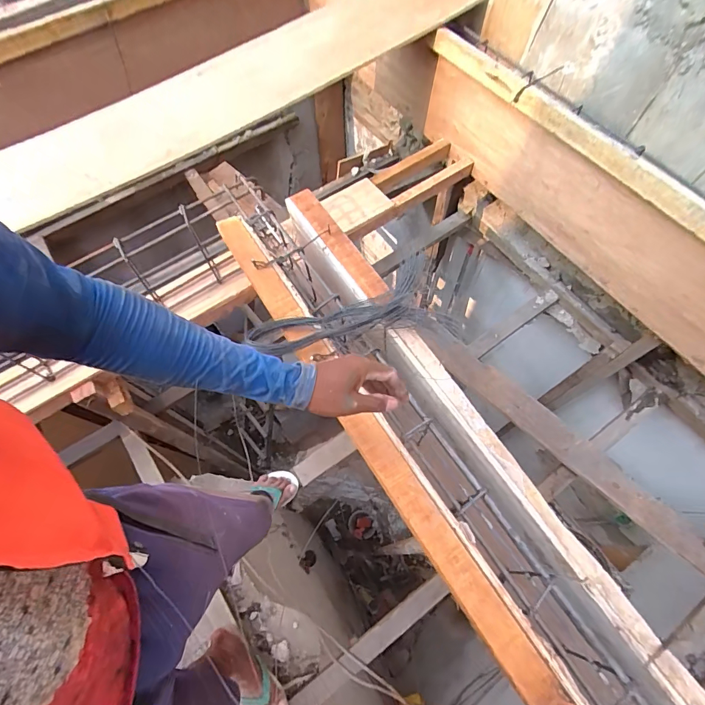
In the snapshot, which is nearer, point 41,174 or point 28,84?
point 41,174

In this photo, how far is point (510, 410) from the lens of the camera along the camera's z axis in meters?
1.352

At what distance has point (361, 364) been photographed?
0.500m

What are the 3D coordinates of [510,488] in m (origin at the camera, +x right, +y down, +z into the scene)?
(0.262, 0.225, 0.654)

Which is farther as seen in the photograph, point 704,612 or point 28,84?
point 28,84

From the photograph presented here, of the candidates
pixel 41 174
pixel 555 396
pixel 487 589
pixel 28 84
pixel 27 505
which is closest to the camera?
pixel 27 505

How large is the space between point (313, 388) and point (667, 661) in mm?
623

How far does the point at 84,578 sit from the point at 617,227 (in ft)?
4.350

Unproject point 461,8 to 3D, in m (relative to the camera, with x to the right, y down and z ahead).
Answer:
(0.325, -1.029, 1.195)

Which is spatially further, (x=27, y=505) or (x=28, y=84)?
(x=28, y=84)

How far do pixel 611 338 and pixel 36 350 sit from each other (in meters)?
1.682

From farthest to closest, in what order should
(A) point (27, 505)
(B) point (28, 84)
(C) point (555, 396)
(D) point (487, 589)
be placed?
(C) point (555, 396)
(B) point (28, 84)
(D) point (487, 589)
(A) point (27, 505)

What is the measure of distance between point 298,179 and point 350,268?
154.7 cm

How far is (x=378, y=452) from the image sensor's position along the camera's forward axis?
2.250 ft

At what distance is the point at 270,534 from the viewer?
4.034ft

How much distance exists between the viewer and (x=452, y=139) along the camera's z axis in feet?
4.469

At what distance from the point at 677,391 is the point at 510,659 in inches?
48.71

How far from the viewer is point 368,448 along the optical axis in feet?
2.266

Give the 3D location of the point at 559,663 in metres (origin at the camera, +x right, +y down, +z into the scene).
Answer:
(0.292, 0.441, 0.555)

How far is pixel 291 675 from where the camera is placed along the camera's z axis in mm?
1073

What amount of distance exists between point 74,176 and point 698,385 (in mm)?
1960

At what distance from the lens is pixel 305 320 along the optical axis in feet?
2.574

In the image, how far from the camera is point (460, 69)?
1.223m
